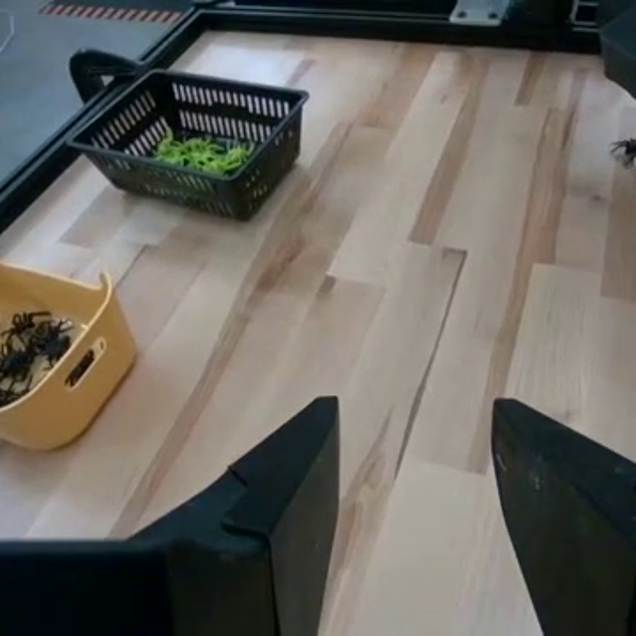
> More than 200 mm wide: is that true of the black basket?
no
